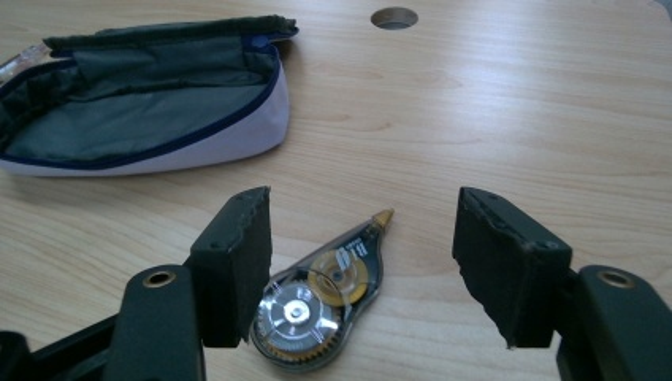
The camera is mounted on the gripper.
depth to the correction tape at 320,294: 17.0 cm
viewer distance to the point at 255,154: 24.4 cm
the point at 252,178 range from camera: 24.1 cm
the point at 106,78 depth (from camera): 29.9 cm
distance between the correction tape at 320,294 and the point at 86,23: 45.6 cm
depth at the point at 433,34: 33.6 cm
further back: the point at 86,23 or the point at 669,129: the point at 86,23
